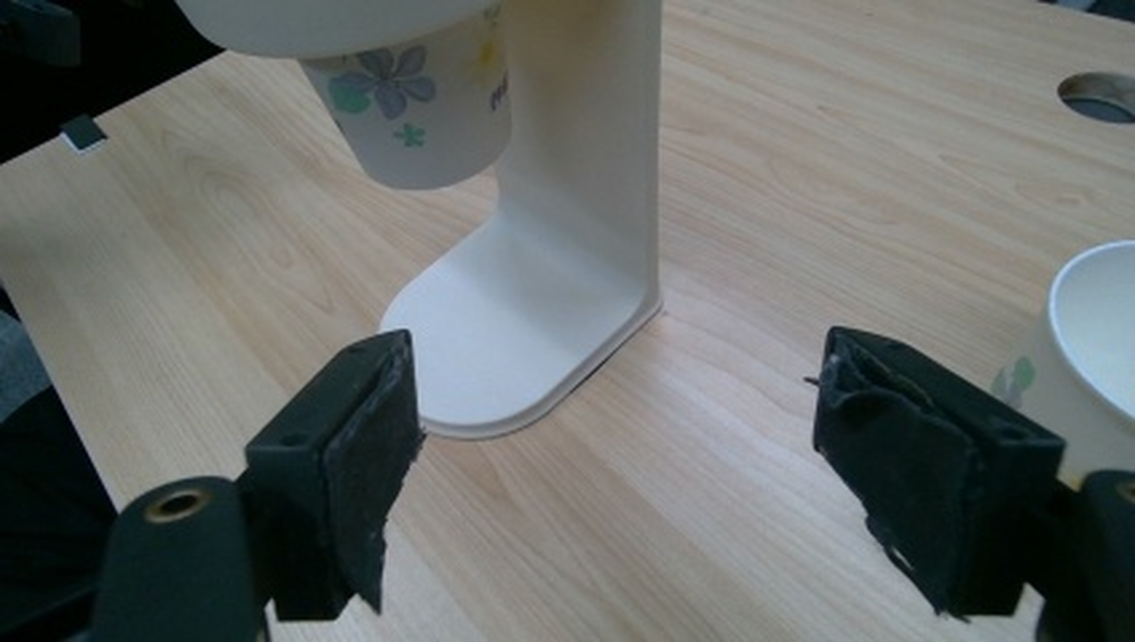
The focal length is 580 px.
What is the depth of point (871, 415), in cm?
8.2
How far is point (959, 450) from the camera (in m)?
0.067
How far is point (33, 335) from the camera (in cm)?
32.1
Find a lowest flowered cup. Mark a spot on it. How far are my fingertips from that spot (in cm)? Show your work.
Where the fingertips would meet: pixel (612, 354), depth ≈ 11.2 cm
Lowest flowered cup: pixel (413, 108), depth ≈ 15.7 cm
Ahead = object depth - fingertip depth = 15.7 - 11.2 = 4.5 cm
Right of the fingertips ≈ -5.0 cm
Down from the fingertips ≈ -6.4 cm
Straight-line distance = sqrt(ahead^2 + right^2 + down^2) = sqrt(4.5^2 + (-5.0)^2 + (-6.4)^2) = 9.3 cm
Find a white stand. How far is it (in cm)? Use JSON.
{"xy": [576, 201], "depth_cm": 24.9}
